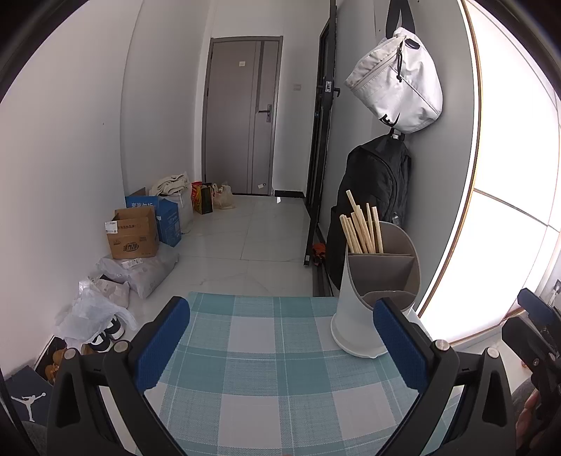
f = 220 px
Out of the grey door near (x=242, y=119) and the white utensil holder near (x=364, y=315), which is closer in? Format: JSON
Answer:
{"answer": "white utensil holder"}
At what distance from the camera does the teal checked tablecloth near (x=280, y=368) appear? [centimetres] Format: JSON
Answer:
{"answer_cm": 25.9}
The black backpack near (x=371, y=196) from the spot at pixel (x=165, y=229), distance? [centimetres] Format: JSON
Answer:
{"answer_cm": 114.4}
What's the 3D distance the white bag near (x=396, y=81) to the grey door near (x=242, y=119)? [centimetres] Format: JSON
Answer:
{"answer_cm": 219.2}
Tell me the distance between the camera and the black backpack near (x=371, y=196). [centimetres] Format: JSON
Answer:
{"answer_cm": 47.4}
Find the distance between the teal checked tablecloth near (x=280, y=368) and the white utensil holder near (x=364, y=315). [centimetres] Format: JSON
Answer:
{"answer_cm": 13.4}
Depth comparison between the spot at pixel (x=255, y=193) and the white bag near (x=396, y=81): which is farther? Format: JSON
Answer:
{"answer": "spot at pixel (x=255, y=193)"}
